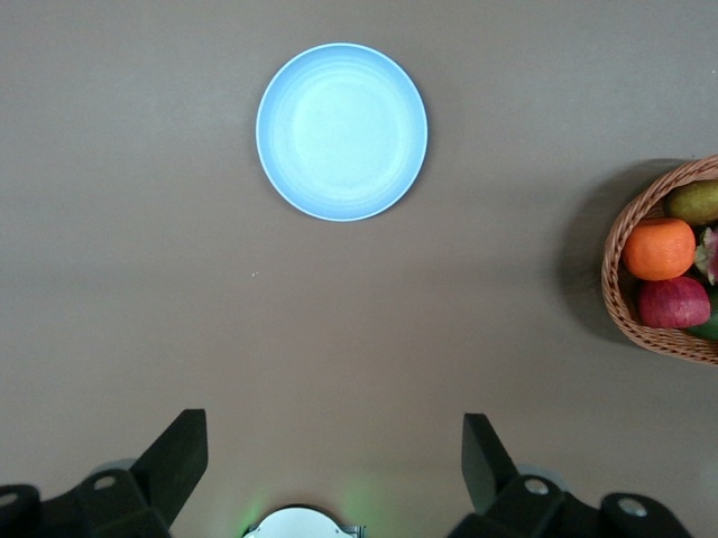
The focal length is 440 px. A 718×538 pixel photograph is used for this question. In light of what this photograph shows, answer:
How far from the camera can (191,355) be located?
2.032 feet

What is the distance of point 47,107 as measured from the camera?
52.4 centimetres

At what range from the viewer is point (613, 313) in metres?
0.522

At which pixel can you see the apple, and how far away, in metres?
(674, 302), 0.493 metres

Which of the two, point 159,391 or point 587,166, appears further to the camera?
point 159,391

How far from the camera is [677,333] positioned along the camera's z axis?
554mm

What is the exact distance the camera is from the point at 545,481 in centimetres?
10.6

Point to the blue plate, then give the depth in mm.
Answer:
[342,131], 522 mm

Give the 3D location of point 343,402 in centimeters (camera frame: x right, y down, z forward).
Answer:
(-2.7, 18.9, 63.7)

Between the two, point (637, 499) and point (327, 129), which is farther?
point (327, 129)

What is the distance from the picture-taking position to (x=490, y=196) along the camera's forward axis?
0.546 metres

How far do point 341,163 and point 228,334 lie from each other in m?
0.284

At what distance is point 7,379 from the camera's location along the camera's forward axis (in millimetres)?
635

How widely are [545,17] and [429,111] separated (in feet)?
0.532

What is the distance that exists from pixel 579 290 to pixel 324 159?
1.238 feet

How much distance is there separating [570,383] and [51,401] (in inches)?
30.17

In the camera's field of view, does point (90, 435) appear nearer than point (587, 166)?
No

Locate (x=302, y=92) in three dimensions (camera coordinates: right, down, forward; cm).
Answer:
(-7.1, -21.3, 50.9)

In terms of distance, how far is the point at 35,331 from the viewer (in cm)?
61.2
